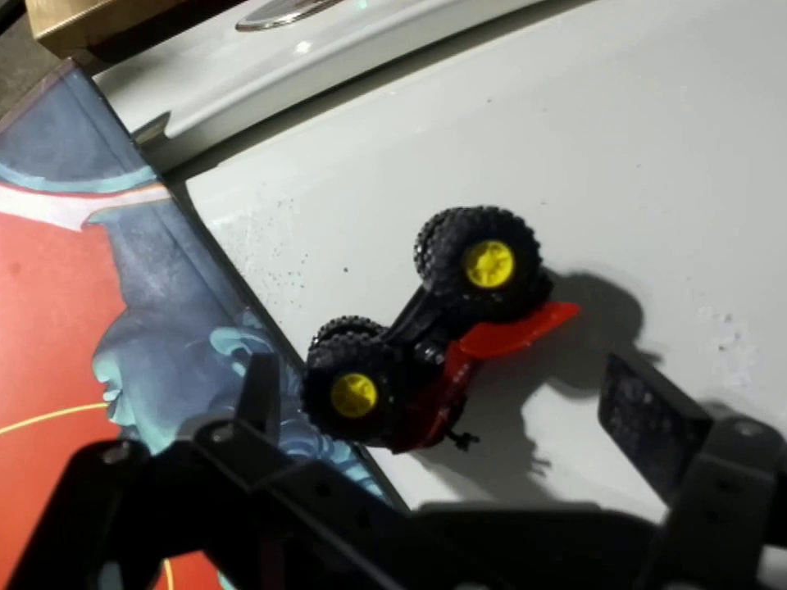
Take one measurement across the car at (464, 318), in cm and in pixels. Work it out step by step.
Actual span ≈ 7.6 cm
Opposite edges: (343, 440), (539, 243)
Span in pixels = √((539 − 343)² + (440 − 243)²) = 278 px
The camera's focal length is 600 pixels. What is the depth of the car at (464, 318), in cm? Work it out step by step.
Depth = focal length × actual span / span in pixels = 600 × 7.6 / 278 = 16.4 cm
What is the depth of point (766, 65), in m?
0.200
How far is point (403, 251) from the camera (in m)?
0.221
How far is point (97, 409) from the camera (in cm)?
23.0
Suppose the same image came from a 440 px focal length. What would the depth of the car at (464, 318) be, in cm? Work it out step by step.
Depth = focal length × actual span / span in pixels = 440 × 7.6 / 278 = 12.0 cm
